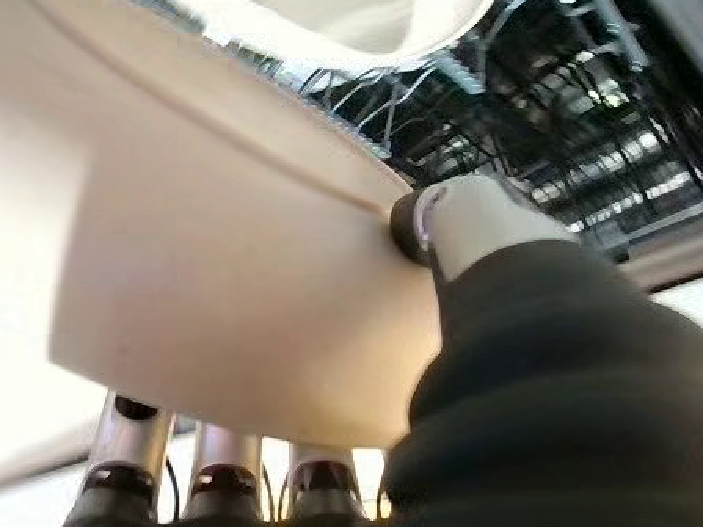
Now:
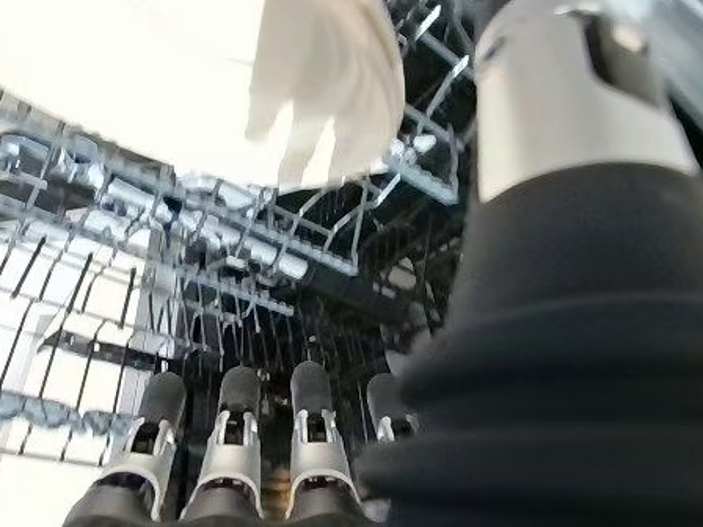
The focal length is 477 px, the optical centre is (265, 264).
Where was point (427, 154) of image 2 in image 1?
[460, 52]
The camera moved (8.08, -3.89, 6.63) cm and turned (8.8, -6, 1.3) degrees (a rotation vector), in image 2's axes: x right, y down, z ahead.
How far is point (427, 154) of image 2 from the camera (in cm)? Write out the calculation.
Same point in image 1: (460, 52)
Lens distortion: small
With the camera's turn undone = (460, 52) rotated by (-8.8, 6, -1.3) degrees = (504, 122)
Parallax in x = 504 - 427 = 77 px
Pixels from centre = 504 - 265 = 239 px
Depth = (focal length * move right - pixels from centre * move ahead) / parallax = (477 * 8.08 - 239 * 6.63) / 77 = (3854.16 - 1584.57) / 77 = 2269.59 / 77 = 29.5 cm
